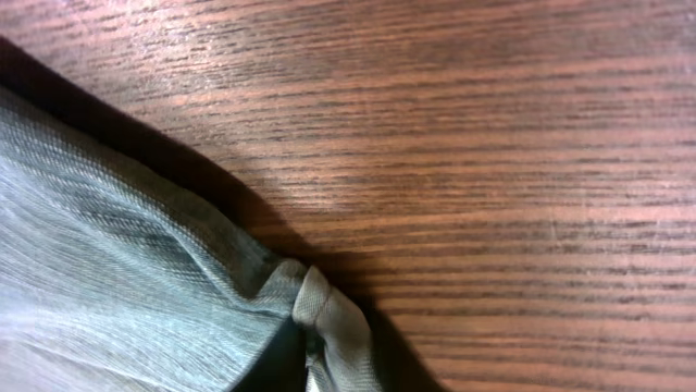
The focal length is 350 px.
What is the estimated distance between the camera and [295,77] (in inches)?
2.84

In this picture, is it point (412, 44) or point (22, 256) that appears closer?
point (412, 44)

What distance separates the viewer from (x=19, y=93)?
0.086m

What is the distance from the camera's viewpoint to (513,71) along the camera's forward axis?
6.4 cm

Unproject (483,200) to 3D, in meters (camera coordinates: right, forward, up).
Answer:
(0.030, 0.075, -0.001)

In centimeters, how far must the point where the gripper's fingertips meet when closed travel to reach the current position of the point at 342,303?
1.4

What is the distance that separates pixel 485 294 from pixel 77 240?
112 millimetres

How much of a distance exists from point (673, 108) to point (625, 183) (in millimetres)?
15

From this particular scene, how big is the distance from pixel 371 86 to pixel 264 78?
22mm

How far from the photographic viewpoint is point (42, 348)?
0.434 ft

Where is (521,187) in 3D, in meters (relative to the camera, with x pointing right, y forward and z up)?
(0.037, 0.073, 0.001)

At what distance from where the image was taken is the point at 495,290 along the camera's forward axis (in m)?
0.084

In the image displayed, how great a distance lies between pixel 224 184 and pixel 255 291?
28 mm

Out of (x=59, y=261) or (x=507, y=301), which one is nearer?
(x=507, y=301)

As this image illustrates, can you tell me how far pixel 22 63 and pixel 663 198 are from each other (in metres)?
0.142

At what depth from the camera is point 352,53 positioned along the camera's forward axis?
0.223 ft

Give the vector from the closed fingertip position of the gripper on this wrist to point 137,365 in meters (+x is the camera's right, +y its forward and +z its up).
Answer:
(-0.072, 0.028, -0.025)

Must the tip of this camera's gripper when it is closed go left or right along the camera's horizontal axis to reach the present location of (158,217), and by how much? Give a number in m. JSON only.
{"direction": "left", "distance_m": 0.044}

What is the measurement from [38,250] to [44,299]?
2.3 centimetres

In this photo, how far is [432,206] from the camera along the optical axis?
0.255 ft

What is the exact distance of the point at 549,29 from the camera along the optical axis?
0.060 meters

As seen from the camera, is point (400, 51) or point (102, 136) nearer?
point (400, 51)

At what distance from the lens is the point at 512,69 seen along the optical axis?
2.52 inches

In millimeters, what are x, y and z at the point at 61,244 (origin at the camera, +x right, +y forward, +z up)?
(-82, 101, -14)

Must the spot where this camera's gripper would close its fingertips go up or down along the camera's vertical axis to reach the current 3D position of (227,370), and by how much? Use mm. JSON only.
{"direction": "down", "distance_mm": 21}

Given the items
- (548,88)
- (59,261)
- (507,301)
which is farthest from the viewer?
(59,261)

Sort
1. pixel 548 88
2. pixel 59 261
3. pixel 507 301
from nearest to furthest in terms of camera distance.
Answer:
pixel 548 88, pixel 507 301, pixel 59 261
